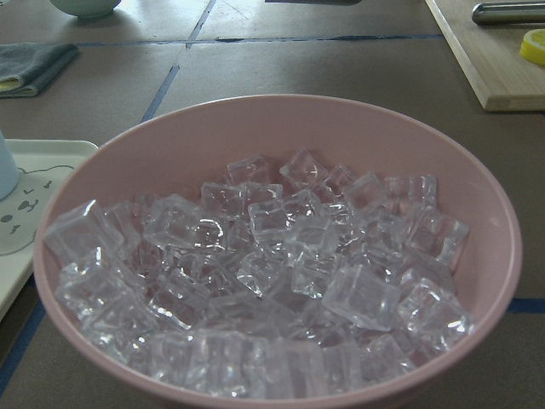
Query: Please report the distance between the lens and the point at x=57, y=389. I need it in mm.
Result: Approx. 221 millimeters.
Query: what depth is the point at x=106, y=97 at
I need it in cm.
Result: Approx. 46 centimeters.
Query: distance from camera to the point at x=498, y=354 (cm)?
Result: Approx. 22 centimeters.
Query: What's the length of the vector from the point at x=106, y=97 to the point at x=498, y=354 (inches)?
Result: Approx. 18 inches.
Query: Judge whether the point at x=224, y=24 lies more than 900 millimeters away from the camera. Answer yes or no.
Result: No.
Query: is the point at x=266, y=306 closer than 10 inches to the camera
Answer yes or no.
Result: Yes.
